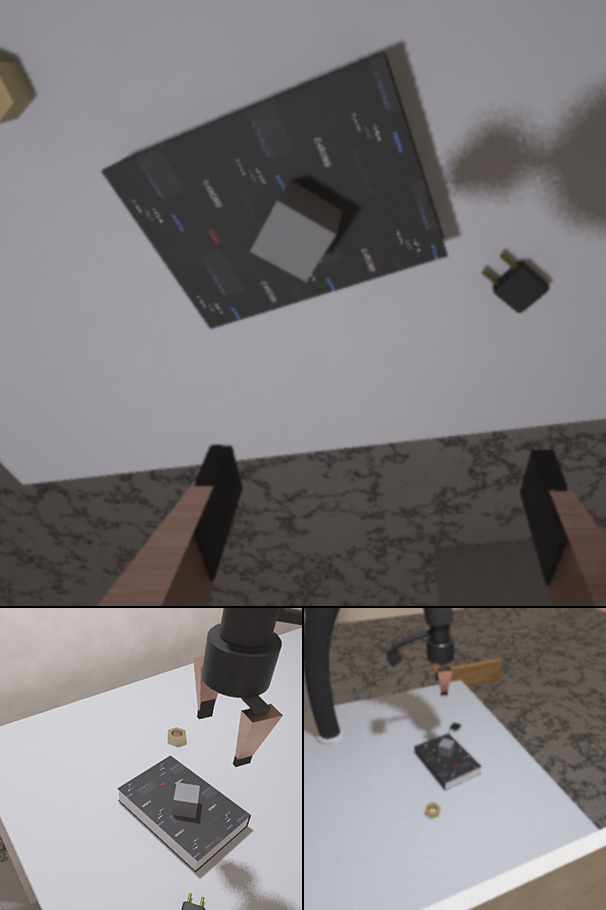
Prompt: Say the depth of the book at pixel <248, 167>. [centimetres]
Response: Looks like 30.3 centimetres.

Prompt: Say the depth of the block at pixel <298, 231>. [centimetres]
Response: Looks like 27.7 centimetres.

Prompt: Say the depth of the plug at pixel <517, 285>. [centimetres]
Response: Looks like 32.9 centimetres.

Prompt: Say the depth of the spot at <448, 64>. [centimetres]
Response: Looks like 27.5 centimetres.

Prompt: Say the depth of the spot at <45, 73>. [centimetres]
Response: Looks like 33.1 centimetres.

Prompt: Say the depth of the spot at <605, 293>. [centimetres]
Response: Looks like 33.5 centimetres.

Prompt: Is it the spot at <567, 258> or the spot at <324, 559> that's closer to the camera?
Response: It's the spot at <567, 258>.

Prompt: Does the spot at <462, 546> or the spot at <300, 381> sit farther from the camera?
Response: I'd go with the spot at <462, 546>.

